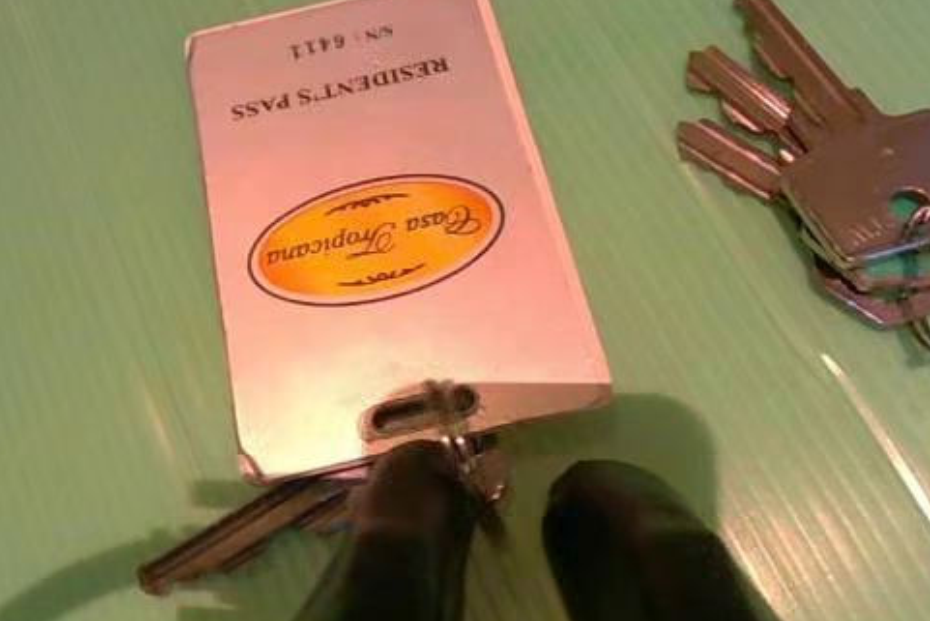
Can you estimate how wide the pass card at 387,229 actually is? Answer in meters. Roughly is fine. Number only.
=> 0.05
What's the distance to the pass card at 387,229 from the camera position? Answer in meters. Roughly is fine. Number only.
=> 0.12
